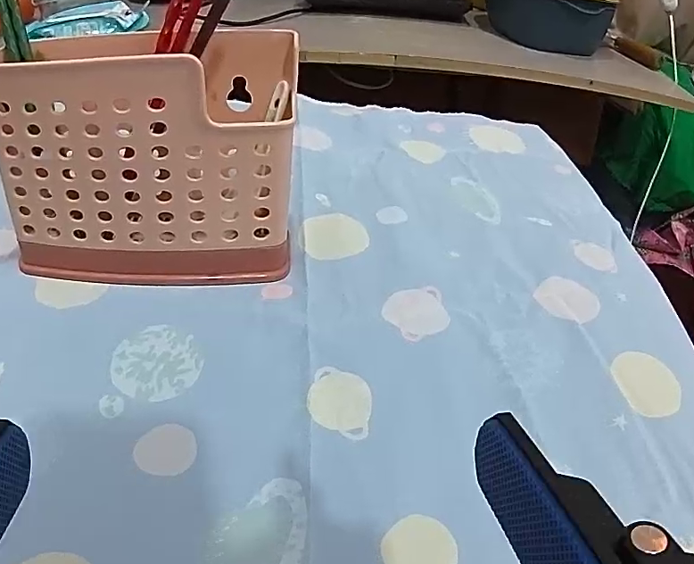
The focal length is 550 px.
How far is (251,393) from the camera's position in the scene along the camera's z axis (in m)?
0.277

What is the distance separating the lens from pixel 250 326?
0.313 meters

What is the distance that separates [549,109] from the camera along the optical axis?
2.699 ft

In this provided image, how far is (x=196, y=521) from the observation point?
0.722 ft

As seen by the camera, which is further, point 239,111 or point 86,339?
point 239,111

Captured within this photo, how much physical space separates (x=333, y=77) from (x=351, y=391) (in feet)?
1.876

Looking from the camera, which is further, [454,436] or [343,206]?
[343,206]

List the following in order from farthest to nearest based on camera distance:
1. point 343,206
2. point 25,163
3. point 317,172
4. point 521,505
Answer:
point 317,172
point 343,206
point 25,163
point 521,505

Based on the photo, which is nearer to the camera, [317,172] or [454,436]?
[454,436]

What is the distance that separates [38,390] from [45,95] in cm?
16.2

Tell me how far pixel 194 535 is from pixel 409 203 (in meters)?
0.298

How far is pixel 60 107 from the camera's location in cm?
26.3

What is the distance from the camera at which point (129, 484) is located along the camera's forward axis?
0.228 meters

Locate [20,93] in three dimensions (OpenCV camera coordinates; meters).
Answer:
(-0.175, -0.105, 0.252)

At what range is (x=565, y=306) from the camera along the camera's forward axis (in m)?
0.350

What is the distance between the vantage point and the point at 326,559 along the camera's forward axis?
0.702ft

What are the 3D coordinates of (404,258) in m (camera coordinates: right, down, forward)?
(0.039, -0.016, 0.375)

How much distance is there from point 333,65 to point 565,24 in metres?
0.364

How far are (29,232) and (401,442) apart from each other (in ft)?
0.852

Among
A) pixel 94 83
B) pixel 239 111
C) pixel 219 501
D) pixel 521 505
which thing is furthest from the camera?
pixel 239 111

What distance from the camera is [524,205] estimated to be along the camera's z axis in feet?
1.472

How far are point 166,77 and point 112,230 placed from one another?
0.342 feet

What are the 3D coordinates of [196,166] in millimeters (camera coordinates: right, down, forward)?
(-82, -64, 294)
